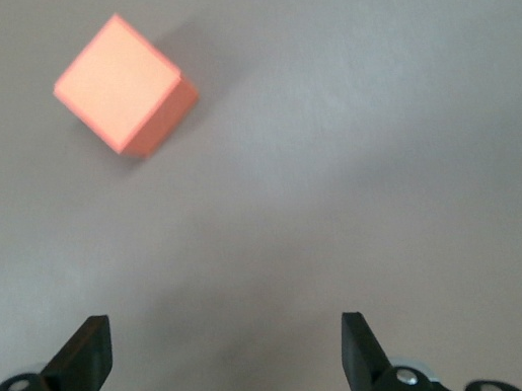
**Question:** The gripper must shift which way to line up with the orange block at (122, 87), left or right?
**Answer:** left

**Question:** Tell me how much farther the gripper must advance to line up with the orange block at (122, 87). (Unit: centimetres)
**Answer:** 9.3

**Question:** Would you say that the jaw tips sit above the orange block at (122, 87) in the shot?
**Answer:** no

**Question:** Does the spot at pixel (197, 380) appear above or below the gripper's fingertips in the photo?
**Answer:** below

